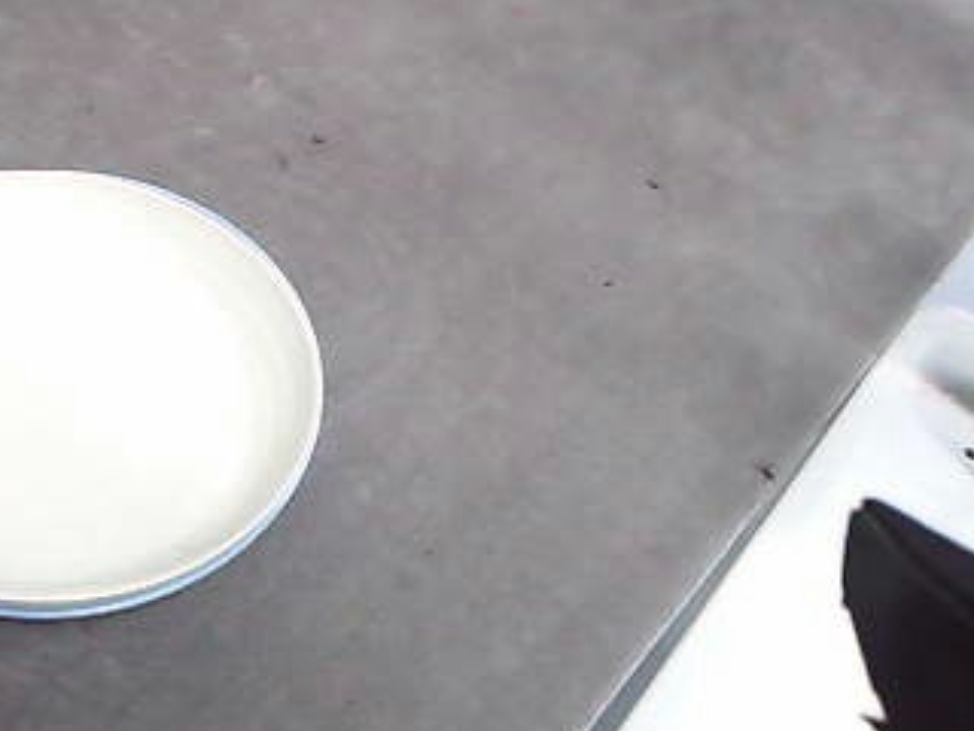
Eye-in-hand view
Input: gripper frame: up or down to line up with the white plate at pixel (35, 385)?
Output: Move down.
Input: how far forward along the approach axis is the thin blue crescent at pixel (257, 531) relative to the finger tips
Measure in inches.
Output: 12.9 inches.
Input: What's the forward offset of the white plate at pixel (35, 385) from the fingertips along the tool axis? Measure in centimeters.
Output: 37.3 centimeters or so.
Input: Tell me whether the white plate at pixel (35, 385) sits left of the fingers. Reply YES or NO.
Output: YES
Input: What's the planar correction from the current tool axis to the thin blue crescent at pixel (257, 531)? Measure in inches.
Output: You'd move 1.2 inches left and 8.5 inches down.
